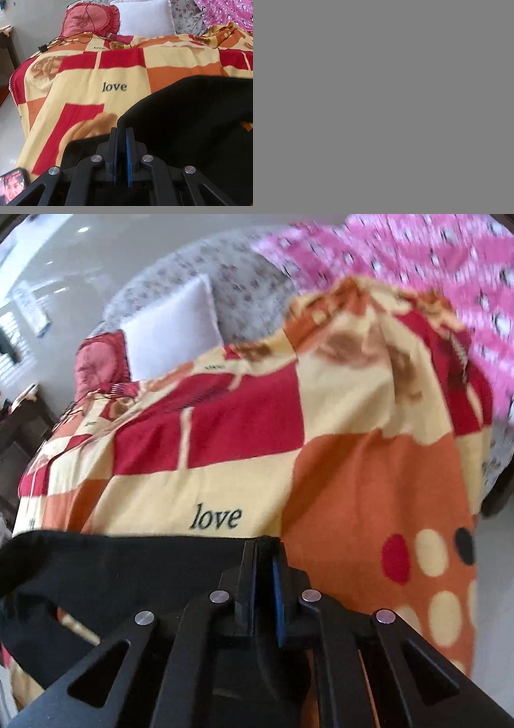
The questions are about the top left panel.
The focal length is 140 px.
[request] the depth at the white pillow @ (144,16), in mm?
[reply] 712mm
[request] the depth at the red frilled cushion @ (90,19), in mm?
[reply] 739mm
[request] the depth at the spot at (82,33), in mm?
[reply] 724mm
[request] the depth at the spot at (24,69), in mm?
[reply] 480mm
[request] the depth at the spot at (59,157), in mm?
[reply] 185mm
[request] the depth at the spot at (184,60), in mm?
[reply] 317mm
